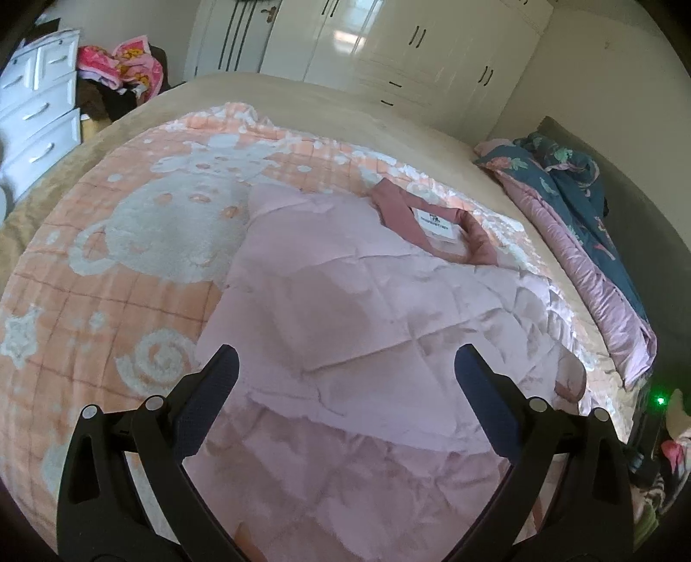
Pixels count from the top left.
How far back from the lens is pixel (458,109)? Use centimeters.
~206.6 cm.
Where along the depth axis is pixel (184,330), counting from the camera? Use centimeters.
~18.2 cm.
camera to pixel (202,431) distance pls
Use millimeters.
~66 mm.
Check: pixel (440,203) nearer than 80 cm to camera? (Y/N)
Y.
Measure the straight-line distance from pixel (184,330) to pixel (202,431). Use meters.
~0.143 m.
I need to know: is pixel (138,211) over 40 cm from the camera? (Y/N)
N.
